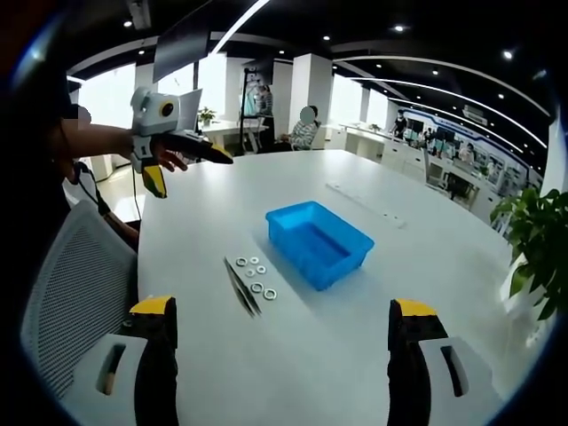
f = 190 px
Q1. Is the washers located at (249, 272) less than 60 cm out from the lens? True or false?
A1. true

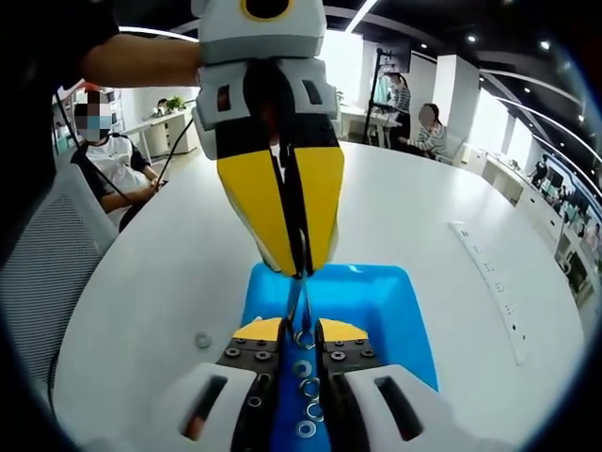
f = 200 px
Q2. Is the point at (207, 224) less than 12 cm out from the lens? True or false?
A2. false

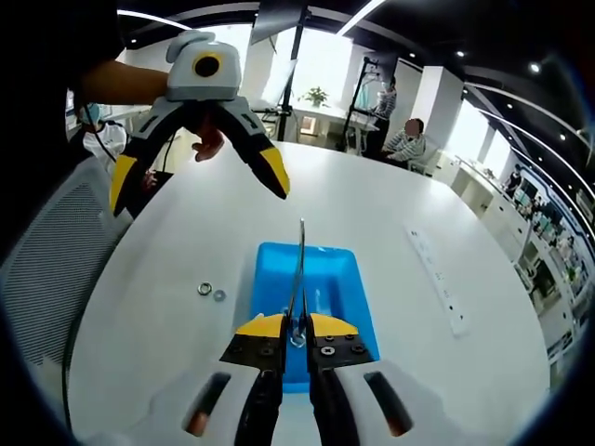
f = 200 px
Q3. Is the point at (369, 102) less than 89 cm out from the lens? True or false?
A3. false

